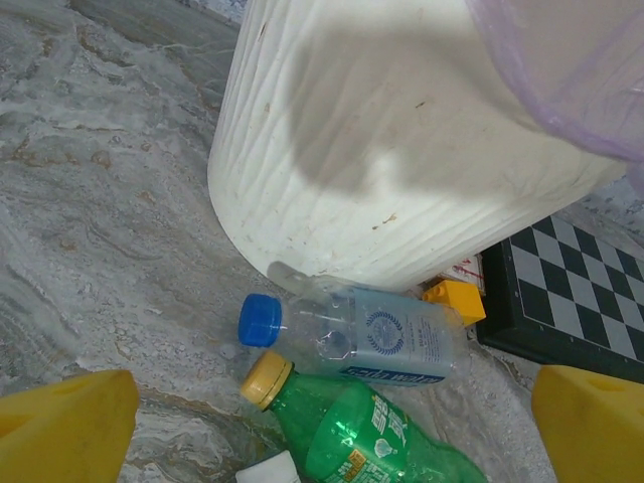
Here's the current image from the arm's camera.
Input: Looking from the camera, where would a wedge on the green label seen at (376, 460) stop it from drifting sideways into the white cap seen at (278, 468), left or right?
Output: left
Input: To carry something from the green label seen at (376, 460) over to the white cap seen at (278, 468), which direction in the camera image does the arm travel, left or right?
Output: left
